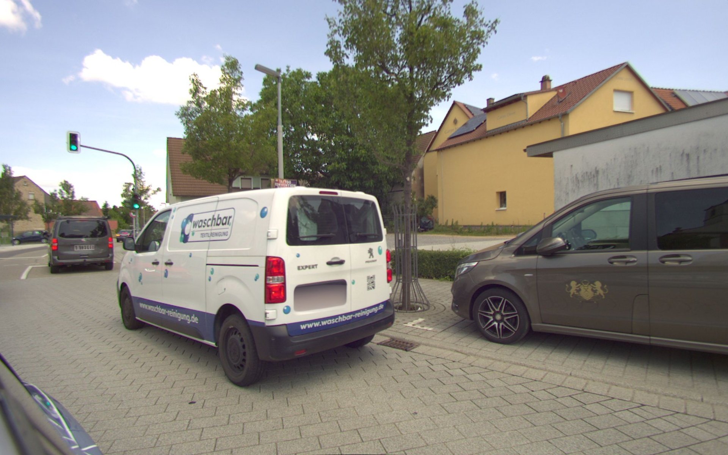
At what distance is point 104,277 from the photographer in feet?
41.4

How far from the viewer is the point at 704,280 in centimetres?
350

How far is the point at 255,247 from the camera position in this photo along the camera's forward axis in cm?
345

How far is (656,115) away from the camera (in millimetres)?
7413

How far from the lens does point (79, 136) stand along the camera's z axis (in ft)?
63.7

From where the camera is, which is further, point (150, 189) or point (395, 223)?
point (150, 189)

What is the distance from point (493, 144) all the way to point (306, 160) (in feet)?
45.5

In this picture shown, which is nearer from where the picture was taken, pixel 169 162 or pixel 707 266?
pixel 707 266

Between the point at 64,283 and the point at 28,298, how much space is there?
280 cm

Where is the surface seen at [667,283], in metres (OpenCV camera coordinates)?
(3.00, 0.54, 3.67)

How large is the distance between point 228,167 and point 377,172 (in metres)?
19.9

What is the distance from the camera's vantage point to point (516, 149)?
24.3 meters

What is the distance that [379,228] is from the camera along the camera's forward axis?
3254 mm

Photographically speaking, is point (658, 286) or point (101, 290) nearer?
point (658, 286)

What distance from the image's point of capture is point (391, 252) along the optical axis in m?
3.33

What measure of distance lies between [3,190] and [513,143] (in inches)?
2867

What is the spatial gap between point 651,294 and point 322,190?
340 centimetres

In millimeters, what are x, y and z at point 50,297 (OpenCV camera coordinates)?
(-7193, 1622, 8827)

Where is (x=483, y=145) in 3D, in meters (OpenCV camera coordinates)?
(8.89, -5.61, 26.90)

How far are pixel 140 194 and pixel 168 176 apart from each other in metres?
16.0

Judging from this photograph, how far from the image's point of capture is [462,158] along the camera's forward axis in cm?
2877

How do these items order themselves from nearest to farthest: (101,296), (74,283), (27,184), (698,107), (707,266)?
(707,266)
(698,107)
(101,296)
(74,283)
(27,184)

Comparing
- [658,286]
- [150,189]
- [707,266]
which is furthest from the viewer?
[150,189]
